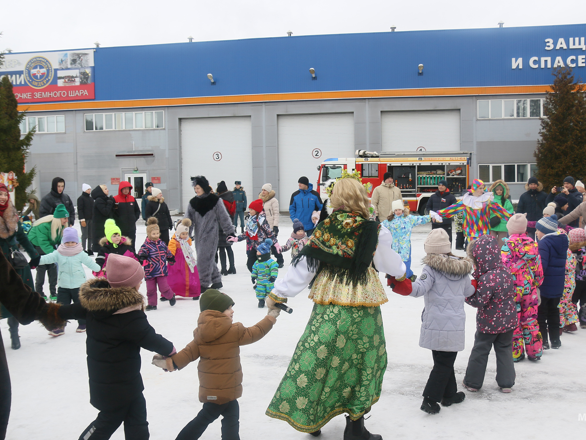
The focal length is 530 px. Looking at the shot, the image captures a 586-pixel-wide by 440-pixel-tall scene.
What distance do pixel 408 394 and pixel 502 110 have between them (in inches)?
997

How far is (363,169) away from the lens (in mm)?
22794

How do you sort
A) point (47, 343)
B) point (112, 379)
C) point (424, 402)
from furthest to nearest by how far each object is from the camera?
point (47, 343) → point (424, 402) → point (112, 379)

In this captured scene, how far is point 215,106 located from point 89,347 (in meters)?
26.8

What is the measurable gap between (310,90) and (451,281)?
990 inches

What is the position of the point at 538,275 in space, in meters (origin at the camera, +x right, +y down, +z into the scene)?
(2.37, 0.54, 5.02)

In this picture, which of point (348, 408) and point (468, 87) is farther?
point (468, 87)

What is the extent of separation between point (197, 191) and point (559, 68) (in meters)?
23.7

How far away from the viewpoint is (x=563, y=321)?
6.05 meters

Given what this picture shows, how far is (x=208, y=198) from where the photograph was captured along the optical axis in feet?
27.5

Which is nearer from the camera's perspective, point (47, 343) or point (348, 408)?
point (348, 408)

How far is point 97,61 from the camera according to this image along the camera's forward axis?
1174 inches

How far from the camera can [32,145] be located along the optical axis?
1162 inches

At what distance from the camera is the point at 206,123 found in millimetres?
29157

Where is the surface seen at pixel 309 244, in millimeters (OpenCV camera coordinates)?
(109, 158, 3490)

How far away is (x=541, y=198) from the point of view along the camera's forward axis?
10717 mm

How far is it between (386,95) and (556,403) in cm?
2461

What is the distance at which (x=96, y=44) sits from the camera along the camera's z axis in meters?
31.3

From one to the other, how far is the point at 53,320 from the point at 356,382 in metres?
1.87

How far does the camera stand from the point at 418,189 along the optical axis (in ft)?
73.2

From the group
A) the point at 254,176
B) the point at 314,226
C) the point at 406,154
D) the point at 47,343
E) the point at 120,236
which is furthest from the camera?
the point at 254,176

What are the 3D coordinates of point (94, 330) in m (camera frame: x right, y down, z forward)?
(-1.13, 0.63, 3.09)

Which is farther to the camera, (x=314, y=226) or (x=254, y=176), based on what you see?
(x=254, y=176)
